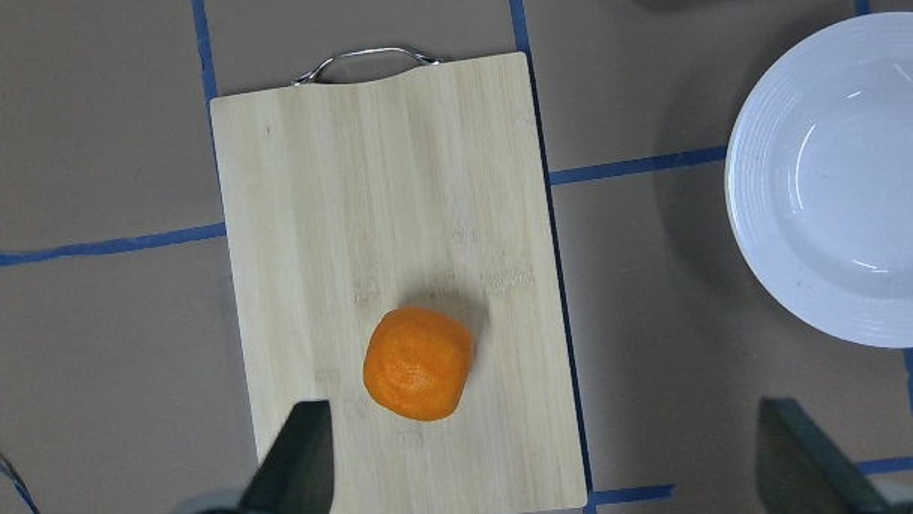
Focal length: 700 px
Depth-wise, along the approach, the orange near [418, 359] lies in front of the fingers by 27.6 cm.
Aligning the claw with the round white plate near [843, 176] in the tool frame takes 23.7 cm right and 1.4 cm up.
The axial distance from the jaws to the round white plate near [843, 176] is 33.4 cm.
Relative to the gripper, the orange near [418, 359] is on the left.
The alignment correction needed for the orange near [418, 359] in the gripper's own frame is 5.7 cm left and 9.7 cm down.
